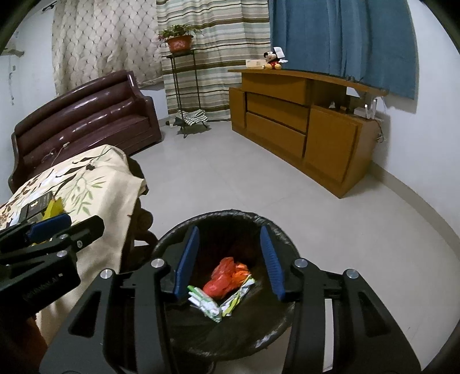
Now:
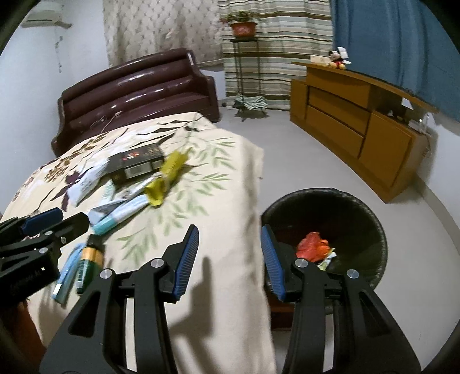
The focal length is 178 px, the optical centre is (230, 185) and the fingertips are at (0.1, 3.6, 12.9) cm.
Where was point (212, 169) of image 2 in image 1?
[74, 217]
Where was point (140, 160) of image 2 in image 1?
[36, 211]
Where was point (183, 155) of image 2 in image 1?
[63, 202]
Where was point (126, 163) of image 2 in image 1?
[28, 214]
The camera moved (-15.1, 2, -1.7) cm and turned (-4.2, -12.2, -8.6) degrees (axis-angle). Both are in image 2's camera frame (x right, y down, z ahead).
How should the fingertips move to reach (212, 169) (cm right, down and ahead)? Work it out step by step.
Match in image 1: (74, 217)
Lens distortion: too large to triangulate
Depth: about 23.0 cm
Right of the camera = (x - centre x) * depth / focal length = (212 - 230) * 23.0 / 178 = -2.3 cm
Down from the camera = (y - centre y) * depth / focal length = (169 - 185) * 23.0 / 178 = -2.1 cm
Offset = (right, down, depth) - fingertips = (-2.3, -2.1, 23.0) - (0.1, 3.6, 12.9) = (-2.4, -5.7, 10.1) cm
Would the fingertips close on that exact spot? no
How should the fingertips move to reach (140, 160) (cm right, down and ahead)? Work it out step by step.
Match in image 1: (36, 211)
Lens distortion: too large to triangulate
Depth: about 23.1 cm
Right of the camera: about -12.9 cm
Down from the camera: about -3.6 cm
Offset = (right, down, depth) - fingertips = (-12.9, -3.6, 23.1) - (0.1, 3.6, 12.9) = (-13.0, -7.2, 10.2) cm
Would the fingertips close on that exact spot? no
